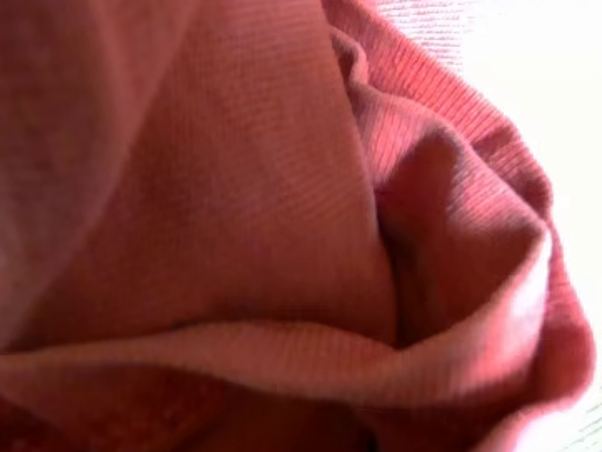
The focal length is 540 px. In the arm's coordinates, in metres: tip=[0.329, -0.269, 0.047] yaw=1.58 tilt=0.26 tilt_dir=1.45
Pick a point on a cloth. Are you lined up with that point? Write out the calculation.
Cloth: at (207, 386)
Where the gripper would land: (223, 265)
Gap right in the image ≈ -0.013 m
Gap up in the image ≈ 0.020 m (measured in the arm's xy plane; from this camera angle, the point appears below the landing spot)
Image right, in the arm's axes = (cos(yaw), sin(yaw)) = (cos(1.58), sin(1.58)) = (-0.009, 1.000)
Image up, in the arm's axes = (-sin(yaw), cos(yaw)) = (-1.000, -0.009)
Move = gap right × image right + gap up × image up = -0.013 × (-0.009, 1.000) + 0.020 × (-1.000, -0.009) = (-0.020, -0.013) m
Target = tip + move = (0.329, -0.269) + (-0.020, -0.013) = (0.309, -0.282) m
Distance to move = √((-0.020)² + (-0.013)²) = 0.024 m
Lined up (within 0.02 m)? 0.024 ≥ 0.02, so no
